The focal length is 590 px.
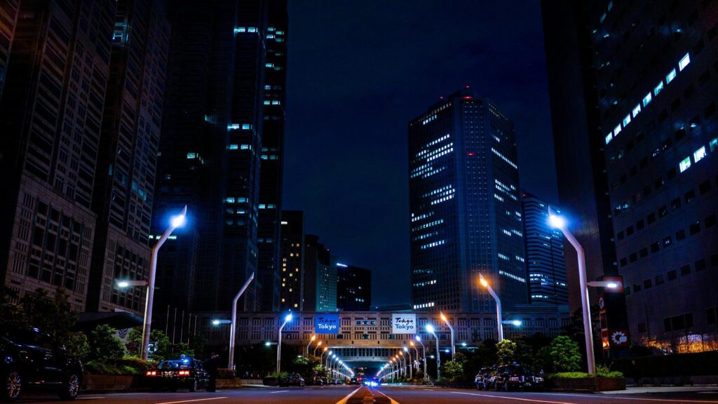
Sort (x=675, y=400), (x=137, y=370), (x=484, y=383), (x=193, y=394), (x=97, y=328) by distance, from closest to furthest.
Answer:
(x=675, y=400) < (x=193, y=394) < (x=137, y=370) < (x=484, y=383) < (x=97, y=328)

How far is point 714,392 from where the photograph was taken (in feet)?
76.4

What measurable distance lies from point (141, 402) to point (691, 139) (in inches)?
3092

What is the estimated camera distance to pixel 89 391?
22.2 meters

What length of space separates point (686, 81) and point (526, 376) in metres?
61.0

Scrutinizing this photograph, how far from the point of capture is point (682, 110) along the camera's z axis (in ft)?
253

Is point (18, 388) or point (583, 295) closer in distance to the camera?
point (18, 388)

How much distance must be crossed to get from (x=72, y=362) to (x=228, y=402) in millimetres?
5321

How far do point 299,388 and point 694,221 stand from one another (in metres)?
58.1

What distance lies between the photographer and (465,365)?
62.5 m

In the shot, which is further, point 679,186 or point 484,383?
point 679,186

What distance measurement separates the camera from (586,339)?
3125 cm

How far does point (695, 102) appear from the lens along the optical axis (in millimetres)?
73750

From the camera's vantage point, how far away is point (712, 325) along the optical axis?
7088 cm

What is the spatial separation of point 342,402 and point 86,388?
41.0 ft

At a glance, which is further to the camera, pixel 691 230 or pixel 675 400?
pixel 691 230

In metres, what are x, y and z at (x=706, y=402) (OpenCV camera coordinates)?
(7.46, 4.31, 12.62)

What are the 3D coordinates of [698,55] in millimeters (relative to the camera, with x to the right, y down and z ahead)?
(41902, -18156, 72688)

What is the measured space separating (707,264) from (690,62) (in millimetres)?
25594

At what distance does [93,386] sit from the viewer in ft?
73.5

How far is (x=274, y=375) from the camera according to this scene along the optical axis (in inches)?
2534

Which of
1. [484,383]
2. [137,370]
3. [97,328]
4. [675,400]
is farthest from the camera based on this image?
[97,328]

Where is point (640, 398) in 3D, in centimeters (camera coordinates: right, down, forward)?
(776, 542, 1620)
